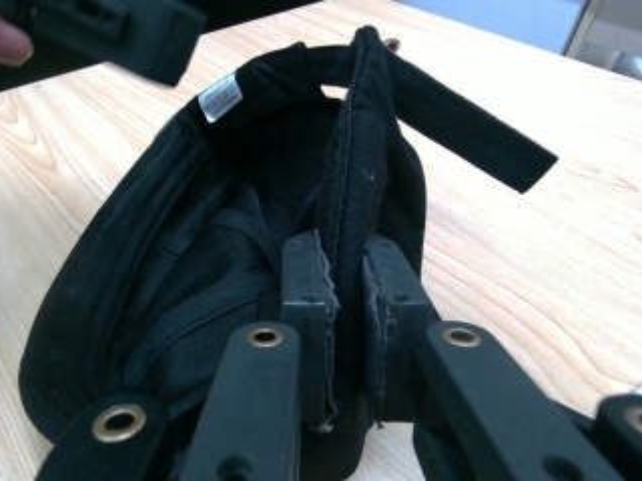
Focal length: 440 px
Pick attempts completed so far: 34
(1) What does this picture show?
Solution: My gripper's jaws are pinching the edge of a black cap on a table with a light wood grain, with part of a fingertip and a dark object at the upper left.
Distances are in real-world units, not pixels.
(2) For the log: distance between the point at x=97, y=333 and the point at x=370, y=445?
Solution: About 11.6 cm.
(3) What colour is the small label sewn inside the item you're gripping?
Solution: White
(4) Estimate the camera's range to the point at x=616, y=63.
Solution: About 134.7 cm.
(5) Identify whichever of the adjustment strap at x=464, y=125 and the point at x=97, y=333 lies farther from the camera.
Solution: The adjustment strap at x=464, y=125.
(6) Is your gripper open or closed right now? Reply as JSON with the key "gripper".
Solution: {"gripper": "closed"}
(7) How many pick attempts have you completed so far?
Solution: 34 pick attempts
